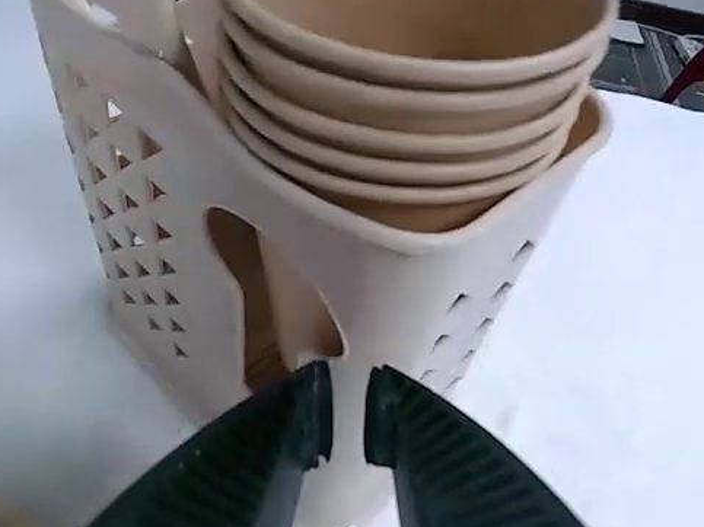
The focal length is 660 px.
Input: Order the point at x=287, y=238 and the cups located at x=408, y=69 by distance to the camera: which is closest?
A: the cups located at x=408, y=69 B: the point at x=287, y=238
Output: A
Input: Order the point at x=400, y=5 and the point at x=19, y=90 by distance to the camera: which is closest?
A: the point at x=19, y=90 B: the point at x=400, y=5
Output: B
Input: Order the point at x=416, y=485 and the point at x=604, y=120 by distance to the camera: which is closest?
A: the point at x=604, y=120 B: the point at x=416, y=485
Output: B
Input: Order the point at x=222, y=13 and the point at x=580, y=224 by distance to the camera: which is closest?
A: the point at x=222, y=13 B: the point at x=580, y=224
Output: A
